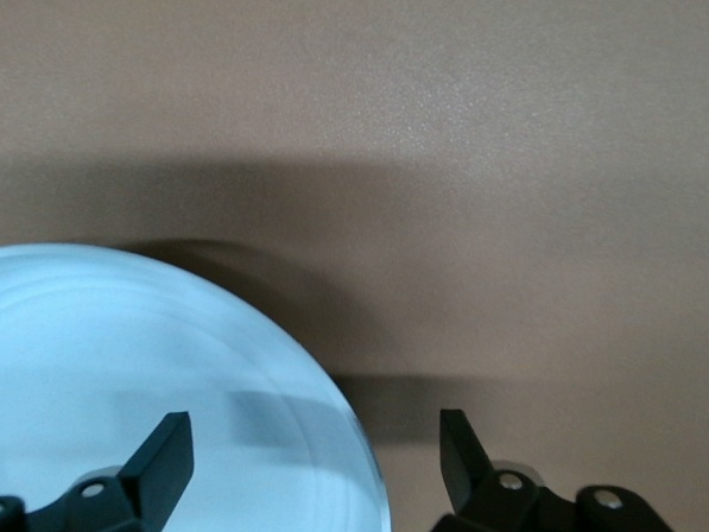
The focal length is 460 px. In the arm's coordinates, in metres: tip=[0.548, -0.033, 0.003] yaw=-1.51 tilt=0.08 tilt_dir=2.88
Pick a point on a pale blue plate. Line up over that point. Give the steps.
Pale blue plate: at (90, 342)
Spot straight below the gripper: (315, 423)
Error right in the image: about -0.078 m
Error up in the image: about 0.031 m
Image right, in the arm's axes = (cos(yaw), sin(yaw)) = (cos(-1.51), sin(-1.51)) = (0.061, -0.998)
Image up, in the arm's axes = (-sin(yaw), cos(yaw)) = (0.998, 0.061)
Move = error right * image right + error up * image up = -0.078 * (0.061, -0.998) + 0.031 * (0.998, 0.061) = (0.026, 0.080) m
New position = tip + move = (0.548, -0.033) + (0.026, 0.080) = (0.574, 0.047) m
Length of the move = sqrt(0.026^2 + 0.080^2) = 0.084 m
Lined up already (within 0.02 m)? 0.084 >= 0.02, so no
